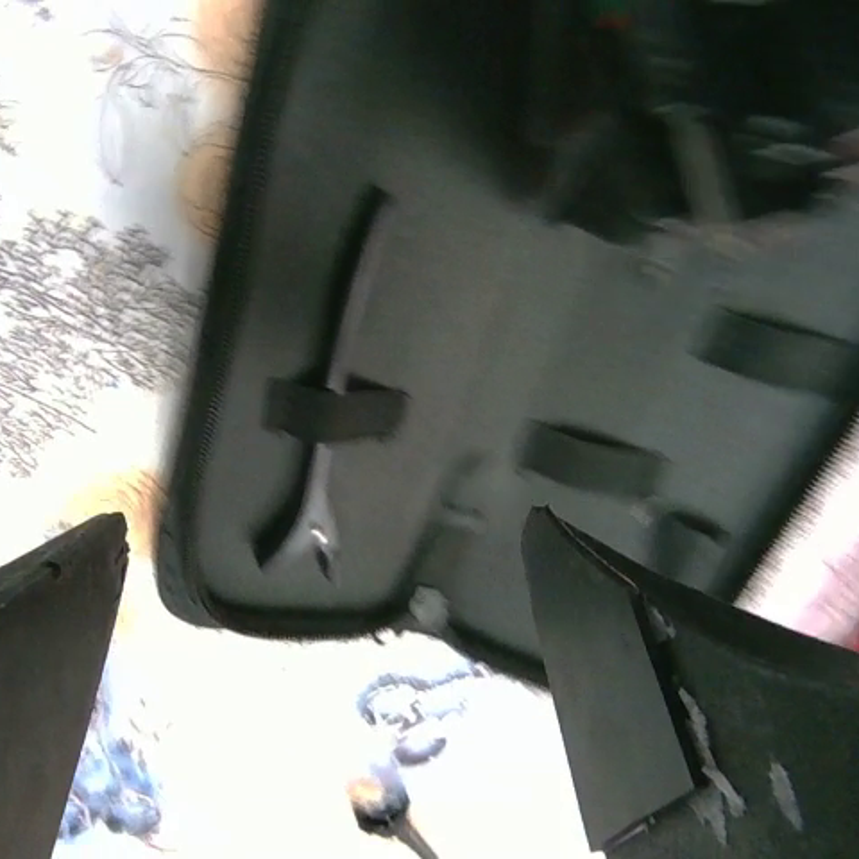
Sighting down the gripper, is the strap @ (317, 416) within 0.02 m of that line? Answer in JSON. Answer: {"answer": false}
Along the direction of approach, how far does the strap @ (317, 416) lie ahead of the tips in m? Answer in JSON. Answer: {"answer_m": 0.058}
